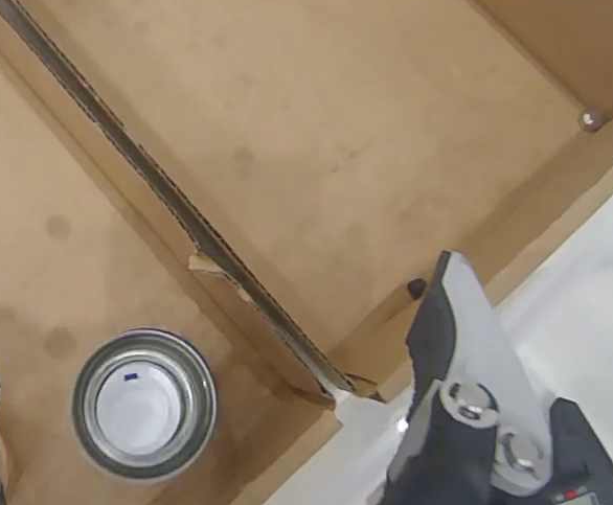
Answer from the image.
1. Tell me the distance between the camera and the surface at (x=22, y=249). Tell me briefly.
About 22.5 centimetres.
2. In this picture, how far from the camera is the surface at (x=64, y=480)? Answer in a sentence.
The camera is 21.5 centimetres from the surface at (x=64, y=480).
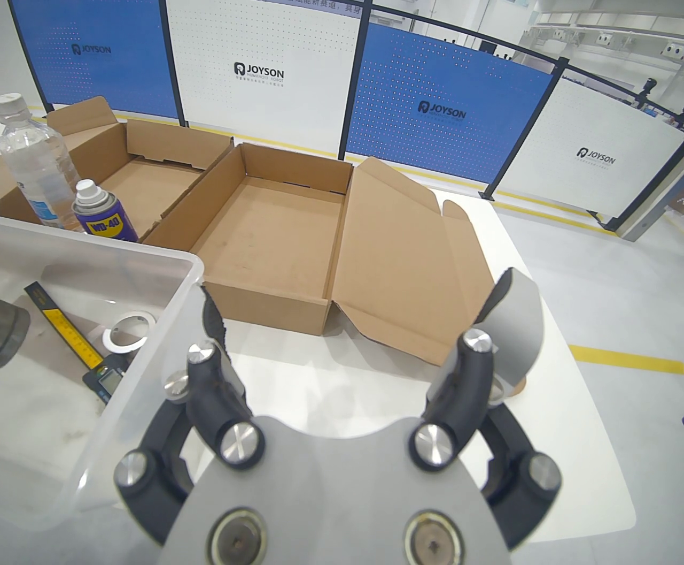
3. Tell me the distance between the camera and the surface at (x=278, y=396). Tell me briefly.
About 25.2 centimetres.
4. In this picture, how far from the camera is the surface at (x=566, y=497)? Answer in a sentence.
The camera is 22.3 centimetres from the surface at (x=566, y=497).
